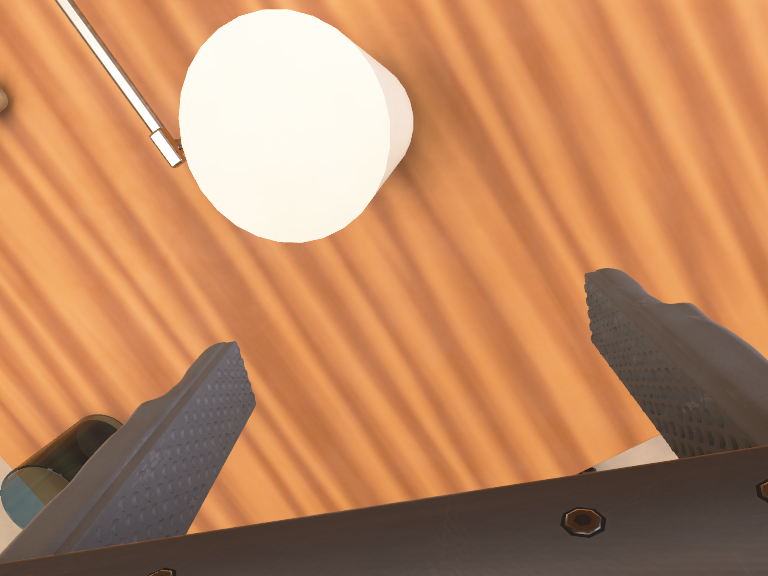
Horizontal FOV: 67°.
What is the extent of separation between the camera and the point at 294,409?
517 millimetres

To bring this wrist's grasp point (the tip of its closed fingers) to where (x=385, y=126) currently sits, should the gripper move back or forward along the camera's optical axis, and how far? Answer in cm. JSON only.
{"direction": "forward", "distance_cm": 4.1}

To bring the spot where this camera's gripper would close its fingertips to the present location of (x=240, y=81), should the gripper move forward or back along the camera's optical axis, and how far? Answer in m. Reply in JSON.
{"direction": "forward", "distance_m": 0.041}

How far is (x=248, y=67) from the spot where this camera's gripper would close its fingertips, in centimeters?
12.6

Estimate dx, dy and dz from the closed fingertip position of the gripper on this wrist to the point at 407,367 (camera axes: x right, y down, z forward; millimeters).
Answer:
(11, 51, 311)

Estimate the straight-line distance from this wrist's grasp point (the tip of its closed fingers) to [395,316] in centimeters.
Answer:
29.8

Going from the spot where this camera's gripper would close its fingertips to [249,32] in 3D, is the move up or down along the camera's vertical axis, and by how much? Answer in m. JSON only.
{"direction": "up", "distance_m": 0.115}

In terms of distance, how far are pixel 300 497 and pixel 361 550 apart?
0.512m

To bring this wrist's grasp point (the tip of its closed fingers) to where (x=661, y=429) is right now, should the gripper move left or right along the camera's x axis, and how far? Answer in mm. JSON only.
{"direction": "right", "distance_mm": 53}

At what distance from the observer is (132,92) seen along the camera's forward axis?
37.4 centimetres

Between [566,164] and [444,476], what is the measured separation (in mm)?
291

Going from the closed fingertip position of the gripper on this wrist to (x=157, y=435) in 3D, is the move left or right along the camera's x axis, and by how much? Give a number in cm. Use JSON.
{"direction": "left", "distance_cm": 6.1}

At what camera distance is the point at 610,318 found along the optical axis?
6.02 inches

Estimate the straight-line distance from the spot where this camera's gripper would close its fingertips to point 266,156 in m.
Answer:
0.102

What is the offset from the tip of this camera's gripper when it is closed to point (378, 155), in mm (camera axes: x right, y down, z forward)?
(-11, -70, 44)

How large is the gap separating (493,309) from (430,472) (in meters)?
0.165

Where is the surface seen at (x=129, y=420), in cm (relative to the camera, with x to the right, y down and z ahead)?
(-6.4, 3.3, 14.5)

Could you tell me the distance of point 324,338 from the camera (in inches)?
19.46

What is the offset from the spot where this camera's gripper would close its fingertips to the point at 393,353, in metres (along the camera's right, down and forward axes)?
(-0.001, 0.039, 0.308)

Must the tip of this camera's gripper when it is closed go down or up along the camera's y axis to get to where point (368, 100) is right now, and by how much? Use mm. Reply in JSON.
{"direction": "up", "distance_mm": 90}
